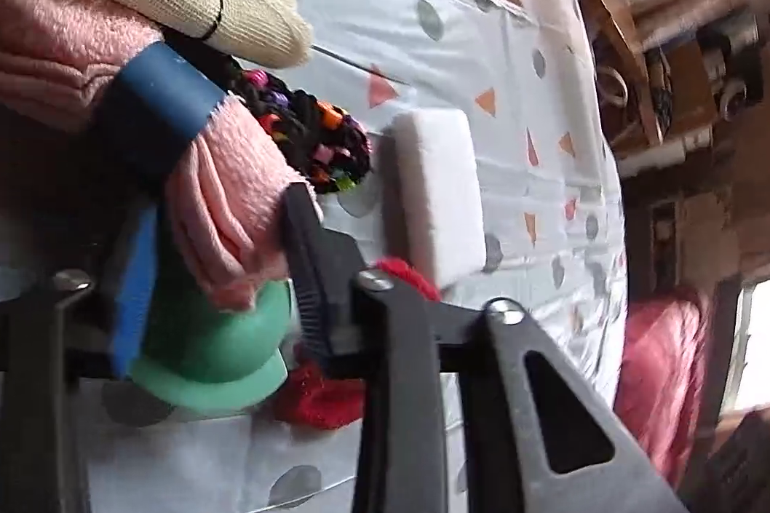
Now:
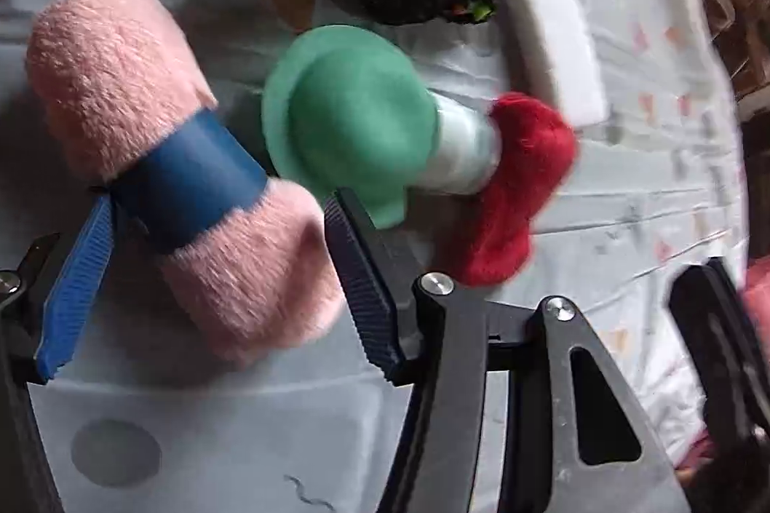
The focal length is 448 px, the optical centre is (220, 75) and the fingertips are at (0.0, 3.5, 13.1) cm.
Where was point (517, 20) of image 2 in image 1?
[403, 174]
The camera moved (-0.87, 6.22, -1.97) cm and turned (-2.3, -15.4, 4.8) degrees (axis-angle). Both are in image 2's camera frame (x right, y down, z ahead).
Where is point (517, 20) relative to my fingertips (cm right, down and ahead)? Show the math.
Match in image 1: (403, 174)
Lens distortion: too large to triangulate
Depth by eye: about 20.2 cm
Right of the camera: about 16.0 cm
Down from the camera: about -2.9 cm
From the fingertips = (right, down, depth) - fingertips = (16.0, -2.9, 20.2) - (0.0, 3.5, 13.1) = (16.0, -6.4, 7.1) cm
Would closing now pinch that exact spot? no
